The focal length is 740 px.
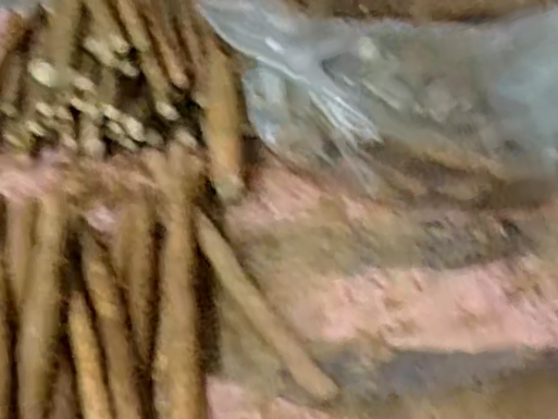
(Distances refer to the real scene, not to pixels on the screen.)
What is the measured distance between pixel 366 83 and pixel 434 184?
117 millimetres

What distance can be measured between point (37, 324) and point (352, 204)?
13.13 inches

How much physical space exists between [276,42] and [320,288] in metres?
0.26

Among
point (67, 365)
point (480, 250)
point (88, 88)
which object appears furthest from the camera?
point (88, 88)

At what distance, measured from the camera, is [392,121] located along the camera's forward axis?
0.70 m

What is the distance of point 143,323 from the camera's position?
1.998 feet

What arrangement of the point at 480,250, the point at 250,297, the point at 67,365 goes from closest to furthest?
the point at 67,365 → the point at 250,297 → the point at 480,250

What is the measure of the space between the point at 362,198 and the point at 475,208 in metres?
0.11

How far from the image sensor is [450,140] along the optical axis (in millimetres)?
692

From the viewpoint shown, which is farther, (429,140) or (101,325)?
(429,140)

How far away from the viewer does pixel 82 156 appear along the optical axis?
79.9 cm

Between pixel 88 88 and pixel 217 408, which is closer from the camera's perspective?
pixel 217 408

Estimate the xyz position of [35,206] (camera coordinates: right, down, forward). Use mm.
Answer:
(-213, -3, 631)

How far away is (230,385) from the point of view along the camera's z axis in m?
0.58

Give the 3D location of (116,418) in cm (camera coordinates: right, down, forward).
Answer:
(-11.7, 15.0, 52.5)

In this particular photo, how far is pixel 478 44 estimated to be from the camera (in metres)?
0.76

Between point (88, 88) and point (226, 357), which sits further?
point (88, 88)

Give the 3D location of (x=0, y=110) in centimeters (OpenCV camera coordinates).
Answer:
(-32.2, -11.5, 82.9)

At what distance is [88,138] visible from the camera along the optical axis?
792mm

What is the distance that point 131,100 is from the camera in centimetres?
77.3

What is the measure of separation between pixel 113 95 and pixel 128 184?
95 millimetres

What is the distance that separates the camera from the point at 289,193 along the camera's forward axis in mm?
753

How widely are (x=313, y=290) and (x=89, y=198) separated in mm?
265
